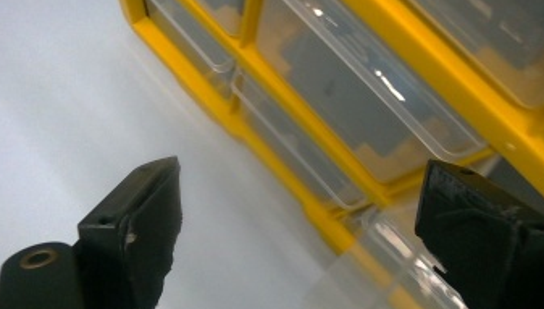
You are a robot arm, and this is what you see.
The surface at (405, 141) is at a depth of 16.2 cm.
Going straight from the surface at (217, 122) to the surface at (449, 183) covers 24.8 cm.
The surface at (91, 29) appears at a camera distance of 33.0 cm.
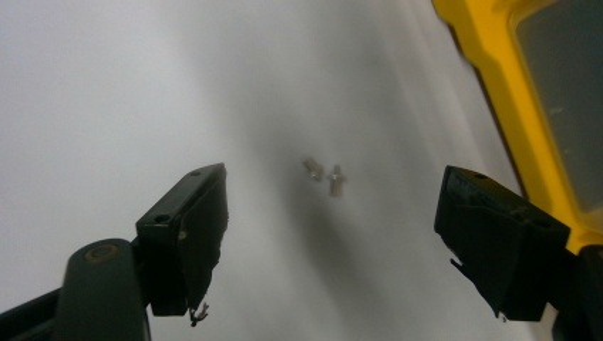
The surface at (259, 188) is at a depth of 16.6 cm.
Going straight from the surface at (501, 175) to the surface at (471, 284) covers 6.8 cm.
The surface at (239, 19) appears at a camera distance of 15.4 cm.
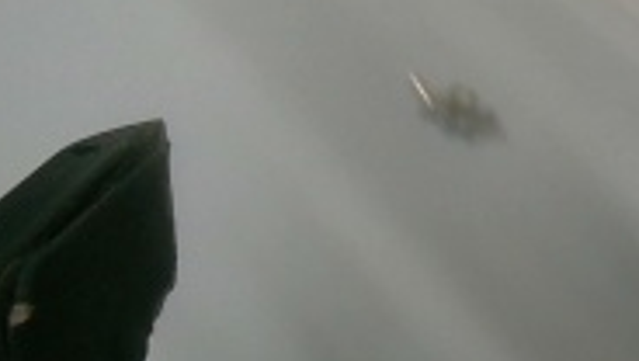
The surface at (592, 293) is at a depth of 19.2 cm.
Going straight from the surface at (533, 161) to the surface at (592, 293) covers 4.2 cm.
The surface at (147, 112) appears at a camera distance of 23.3 cm.
